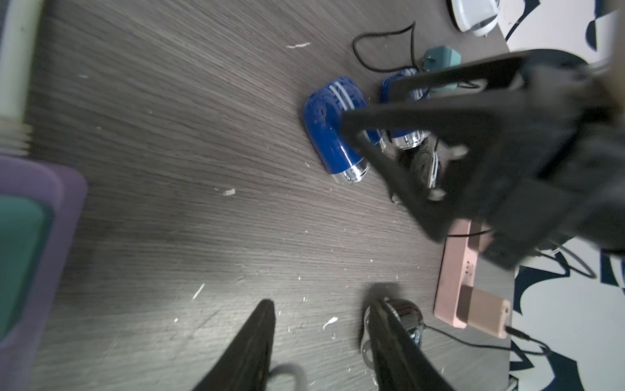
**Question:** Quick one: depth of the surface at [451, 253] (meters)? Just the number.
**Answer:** 0.301

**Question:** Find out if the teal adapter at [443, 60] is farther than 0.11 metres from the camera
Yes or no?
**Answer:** yes

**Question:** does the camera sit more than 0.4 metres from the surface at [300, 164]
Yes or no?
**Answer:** no

